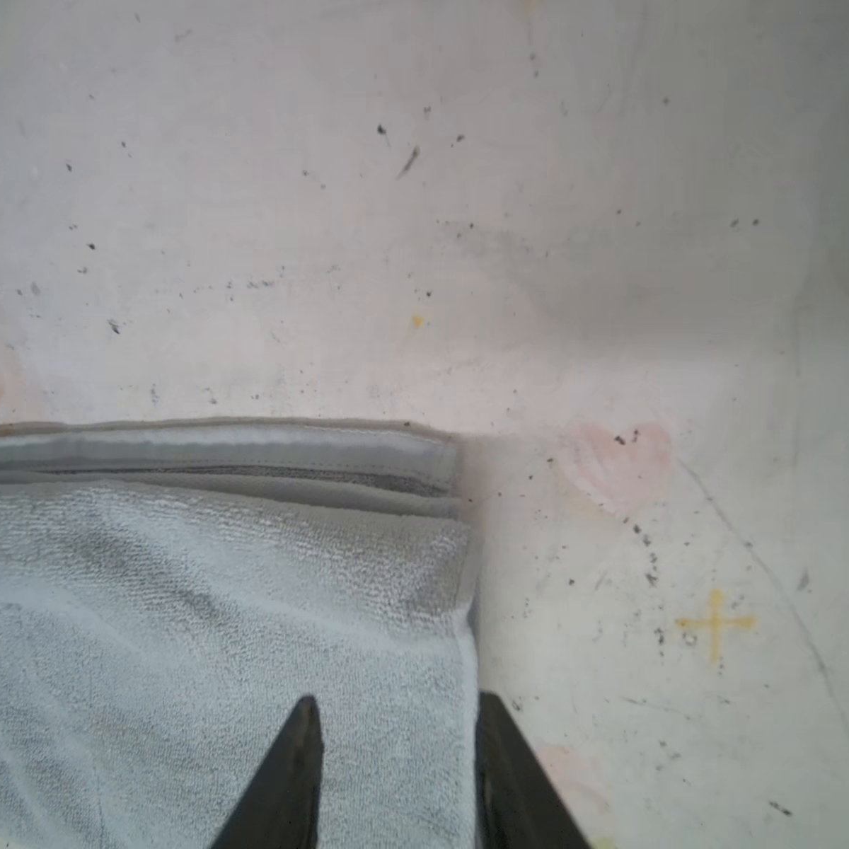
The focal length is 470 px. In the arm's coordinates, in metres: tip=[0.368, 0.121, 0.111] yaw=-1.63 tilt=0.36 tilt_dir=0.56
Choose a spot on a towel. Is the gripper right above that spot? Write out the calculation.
Towel: at (63, 625)
Going straight down, the gripper lands at: (432, 589)
Gap right in the picture ≈ -0.171 m
Gap up in the picture ≈ -0.045 m
Picture right, in the arm's axes = (cos(yaw), sin(yaw)) = (cos(-1.63), sin(-1.63)) = (-0.059, -0.998)
Picture up, in the arm's axes = (-sin(yaw), cos(yaw)) = (0.998, -0.059)
Move = gap right · picture right + gap up · picture up = -0.171 · (-0.059, -0.998) + (-0.045) · (0.998, -0.059) = (-0.035, 0.173) m
Target = tip + move = (0.368, 0.121) + (-0.035, 0.173) = (0.333, 0.294) m
Distance to move = √((-0.035)² + 0.173²) = 0.177 m
Lined up (within 0.02 m)? 0.177 ≥ 0.02, so no
